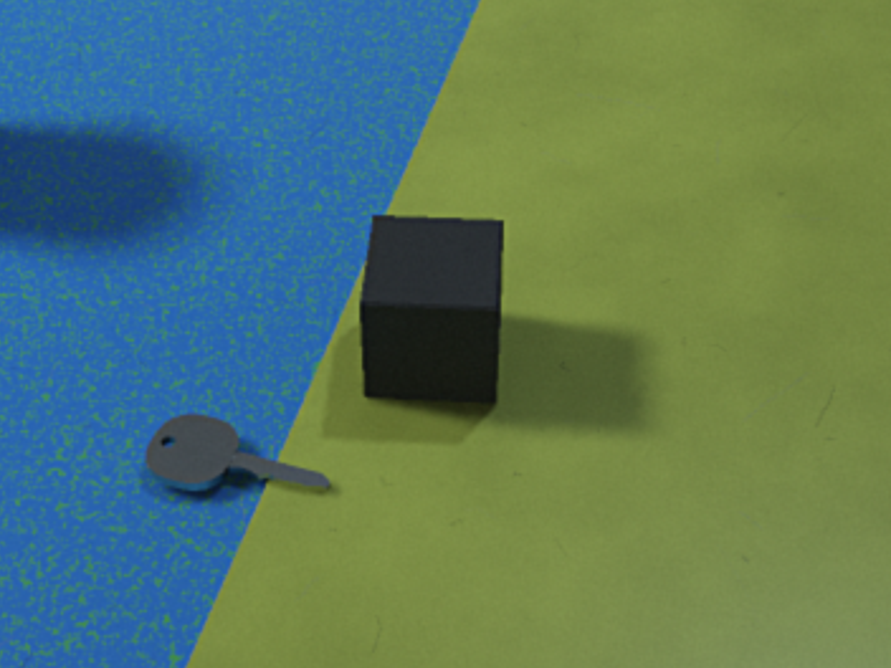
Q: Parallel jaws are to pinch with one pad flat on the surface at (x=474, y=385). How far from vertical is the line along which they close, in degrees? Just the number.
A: 90
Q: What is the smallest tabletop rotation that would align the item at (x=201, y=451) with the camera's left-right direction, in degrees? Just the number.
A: 18
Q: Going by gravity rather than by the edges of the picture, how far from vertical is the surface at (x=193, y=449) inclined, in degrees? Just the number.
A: 90
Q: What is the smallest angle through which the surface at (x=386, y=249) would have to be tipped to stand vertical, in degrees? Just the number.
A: 90
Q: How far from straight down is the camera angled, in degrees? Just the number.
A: 46
